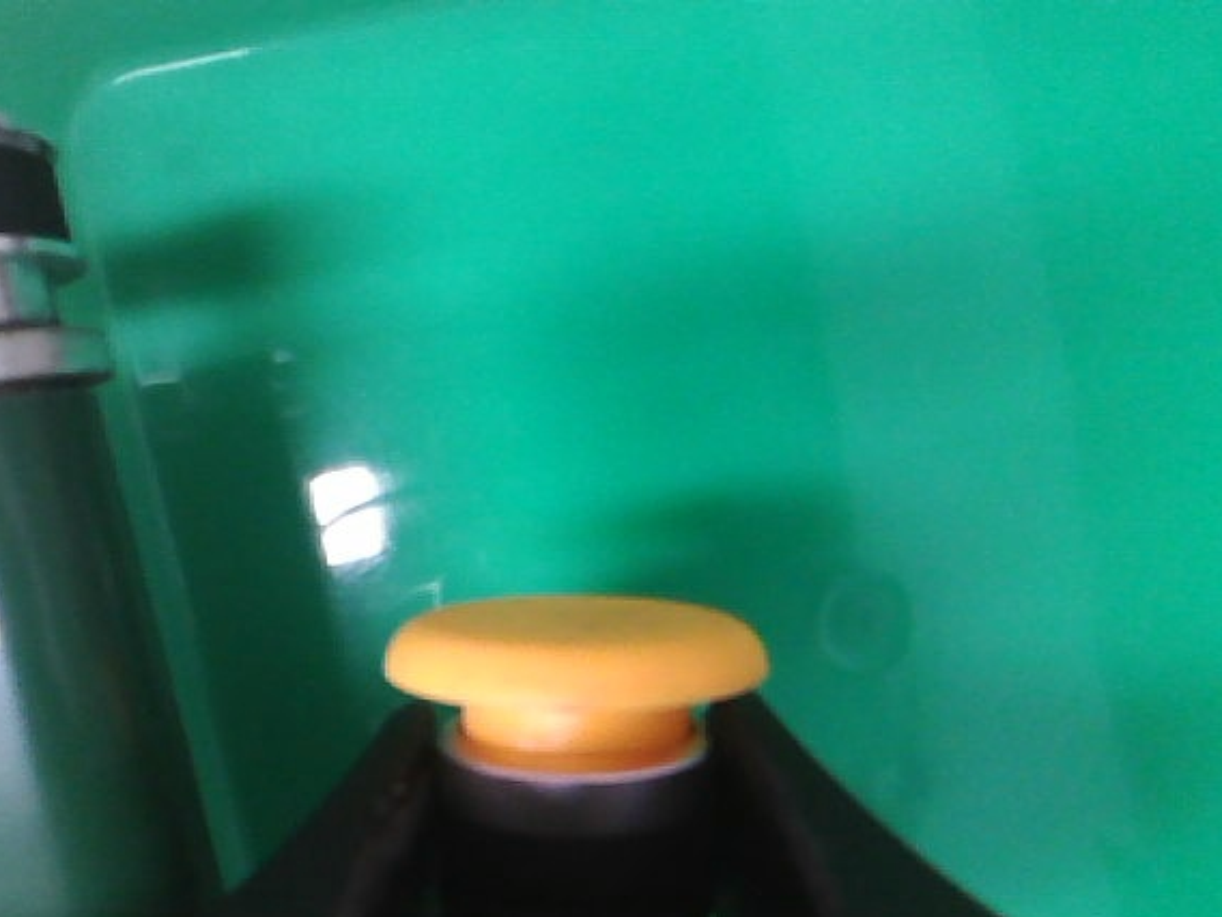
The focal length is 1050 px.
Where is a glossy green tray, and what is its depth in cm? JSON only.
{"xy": [833, 321], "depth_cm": 17.5}
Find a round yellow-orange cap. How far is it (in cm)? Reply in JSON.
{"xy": [564, 683], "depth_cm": 9.1}
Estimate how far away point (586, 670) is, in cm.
9.2
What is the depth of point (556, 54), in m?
0.17
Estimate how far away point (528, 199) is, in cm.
17.1
